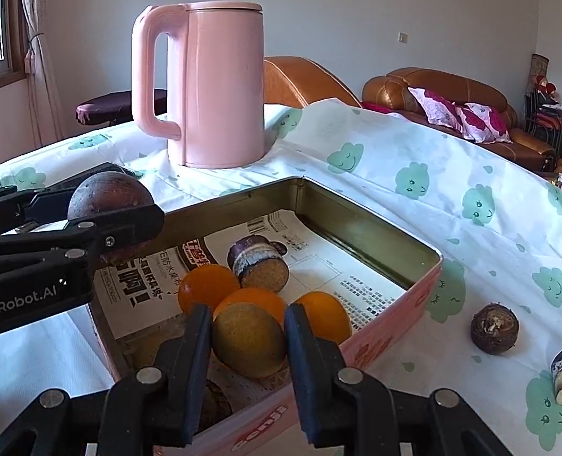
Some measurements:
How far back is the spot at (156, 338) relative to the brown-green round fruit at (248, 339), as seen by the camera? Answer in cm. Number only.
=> 7.4
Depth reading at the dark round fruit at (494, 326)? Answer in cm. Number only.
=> 18.0
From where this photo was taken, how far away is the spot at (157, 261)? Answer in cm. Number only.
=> 22.8
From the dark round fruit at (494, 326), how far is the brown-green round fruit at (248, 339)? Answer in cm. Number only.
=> 17.6
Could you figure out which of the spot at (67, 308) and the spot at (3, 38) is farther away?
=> spot at (3, 38)
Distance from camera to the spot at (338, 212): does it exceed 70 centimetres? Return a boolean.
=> false
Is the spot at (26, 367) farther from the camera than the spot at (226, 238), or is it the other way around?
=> spot at (226, 238)
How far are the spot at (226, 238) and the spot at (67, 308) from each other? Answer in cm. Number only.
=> 17.2
